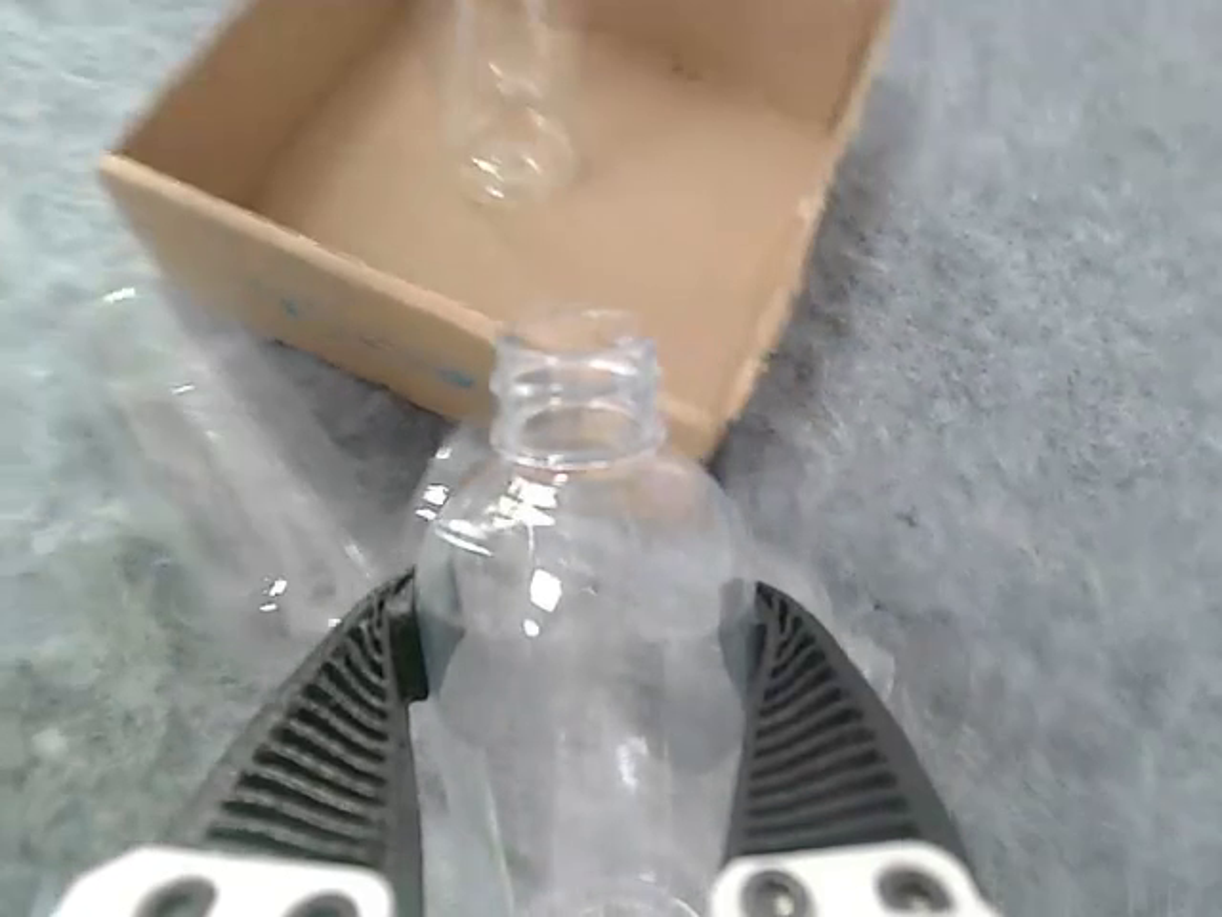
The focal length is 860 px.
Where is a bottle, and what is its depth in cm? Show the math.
Position in the image: (583, 591)
Endpoints: (419, 614), (751, 614)
Span in the image = 751 - 419 = 332 px
Actual span ≈ 4.6 cm
Distance from the camera = focal length * actual span / span in the image = 860 * 4.6 / 332 = 11.9 cm
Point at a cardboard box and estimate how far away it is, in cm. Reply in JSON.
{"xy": [287, 180], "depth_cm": 26.6}
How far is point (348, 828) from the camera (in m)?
0.085
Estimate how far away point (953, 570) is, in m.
0.231
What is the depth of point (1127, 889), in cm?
20.1
